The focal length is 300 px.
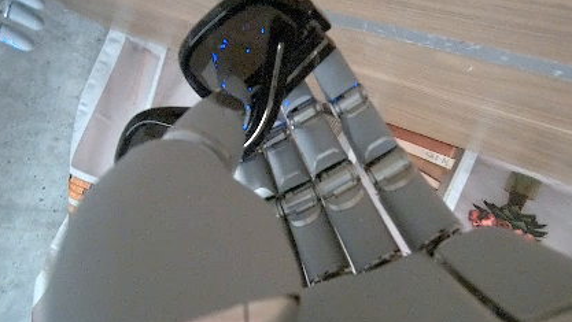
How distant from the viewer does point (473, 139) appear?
16.66 inches

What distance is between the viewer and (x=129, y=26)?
2.340 feet

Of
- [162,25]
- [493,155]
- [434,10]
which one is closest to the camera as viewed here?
[434,10]

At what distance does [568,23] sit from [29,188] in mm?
1084

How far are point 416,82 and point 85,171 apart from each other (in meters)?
0.80

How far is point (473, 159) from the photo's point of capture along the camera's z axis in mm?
466

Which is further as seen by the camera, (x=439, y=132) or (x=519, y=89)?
(x=439, y=132)

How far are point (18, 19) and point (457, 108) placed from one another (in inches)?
17.93

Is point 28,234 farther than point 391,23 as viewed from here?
Yes

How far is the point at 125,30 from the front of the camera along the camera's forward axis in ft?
2.54

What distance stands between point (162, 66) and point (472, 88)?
67.3 cm

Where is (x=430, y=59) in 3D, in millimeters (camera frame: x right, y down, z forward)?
(133, -84, 291)

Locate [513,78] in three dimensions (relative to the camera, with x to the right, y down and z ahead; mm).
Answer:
(191, -62, 262)

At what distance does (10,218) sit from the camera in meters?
0.81

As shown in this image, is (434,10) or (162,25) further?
(162,25)

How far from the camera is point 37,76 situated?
31.29 inches

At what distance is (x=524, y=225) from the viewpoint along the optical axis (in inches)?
16.72

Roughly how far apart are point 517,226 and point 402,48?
317 mm

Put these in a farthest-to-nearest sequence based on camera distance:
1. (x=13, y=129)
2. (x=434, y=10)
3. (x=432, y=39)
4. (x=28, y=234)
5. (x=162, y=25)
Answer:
(x=28, y=234), (x=13, y=129), (x=162, y=25), (x=432, y=39), (x=434, y=10)

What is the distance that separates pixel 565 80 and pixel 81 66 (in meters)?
1.01

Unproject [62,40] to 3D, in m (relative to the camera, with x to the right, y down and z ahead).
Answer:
(-0.567, -0.276, 0.824)

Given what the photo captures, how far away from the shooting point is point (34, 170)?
2.734ft

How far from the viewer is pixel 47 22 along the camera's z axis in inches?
30.96
